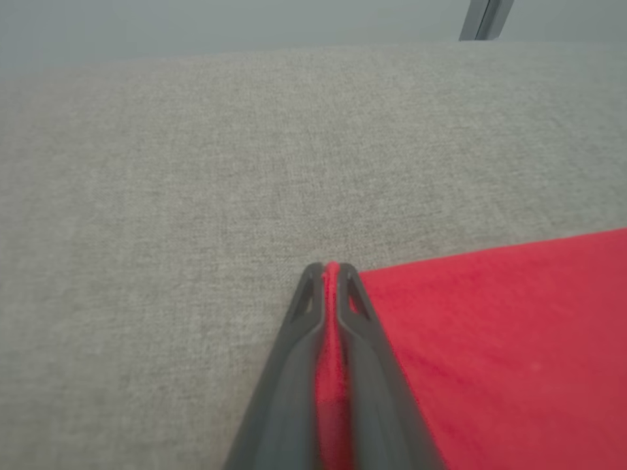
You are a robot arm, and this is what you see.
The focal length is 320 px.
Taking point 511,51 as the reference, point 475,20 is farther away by 10.6 in.
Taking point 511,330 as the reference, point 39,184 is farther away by 1.7 in.
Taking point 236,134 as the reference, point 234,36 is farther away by 11.8 in.
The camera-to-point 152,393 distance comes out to 3.0 in.
